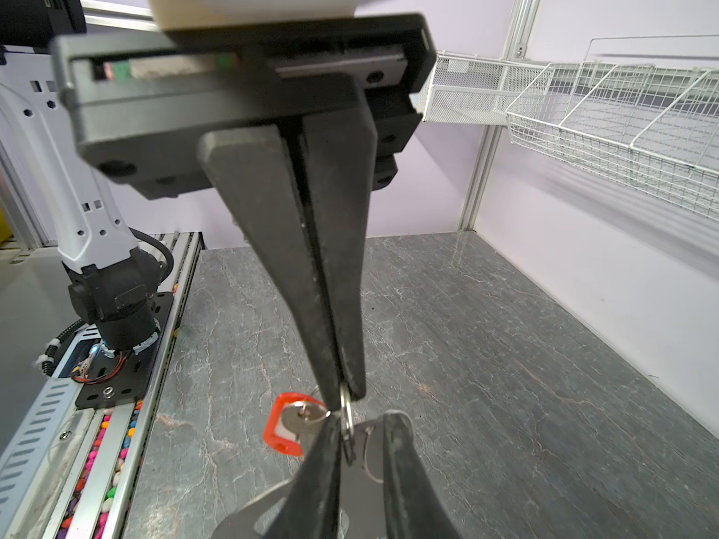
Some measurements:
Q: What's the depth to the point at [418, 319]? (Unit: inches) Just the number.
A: 21.5
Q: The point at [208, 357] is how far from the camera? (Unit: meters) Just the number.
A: 0.444
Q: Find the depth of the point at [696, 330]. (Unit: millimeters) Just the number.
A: 447
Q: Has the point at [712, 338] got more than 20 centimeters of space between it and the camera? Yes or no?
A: yes
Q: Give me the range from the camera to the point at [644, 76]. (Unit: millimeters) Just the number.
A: 450
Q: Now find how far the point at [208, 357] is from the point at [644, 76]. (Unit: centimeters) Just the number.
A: 76.4
